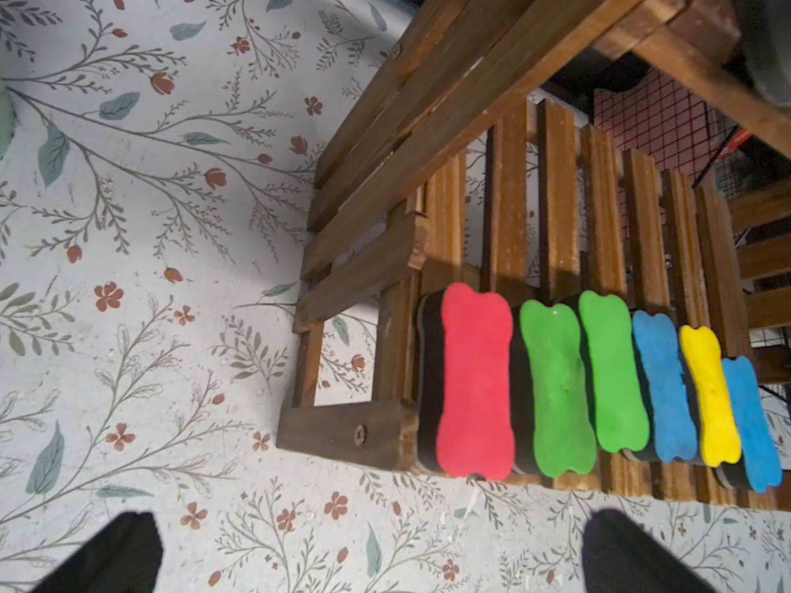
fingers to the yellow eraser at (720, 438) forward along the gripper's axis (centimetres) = 11.7
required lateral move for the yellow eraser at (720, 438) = right
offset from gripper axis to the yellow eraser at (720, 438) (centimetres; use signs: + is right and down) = 19.1, 9.3
